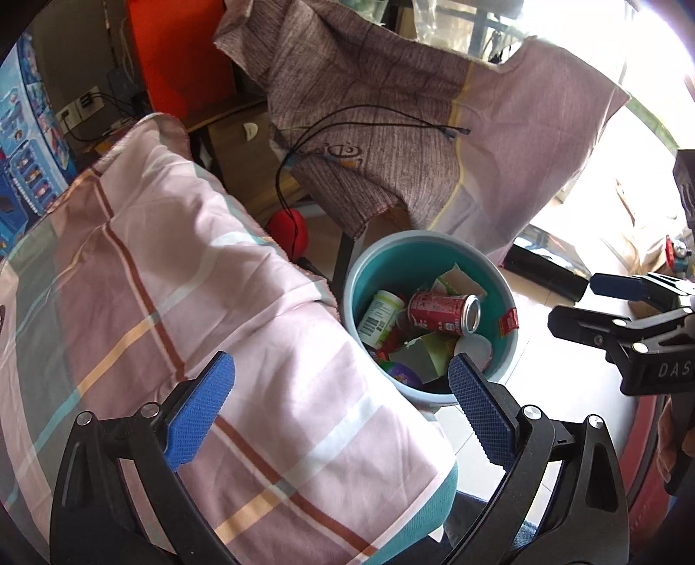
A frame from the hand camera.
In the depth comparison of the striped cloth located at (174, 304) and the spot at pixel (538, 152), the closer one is the striped cloth located at (174, 304).
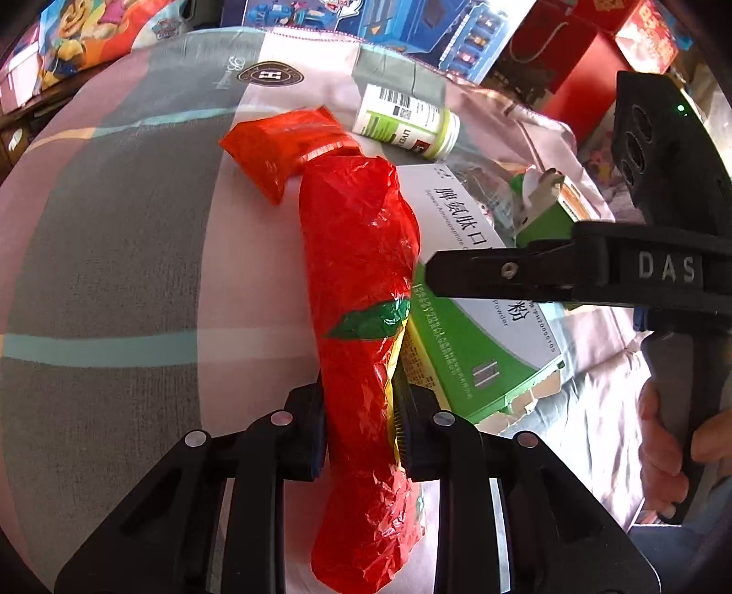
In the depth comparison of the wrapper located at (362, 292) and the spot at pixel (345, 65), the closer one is the wrapper located at (362, 292).
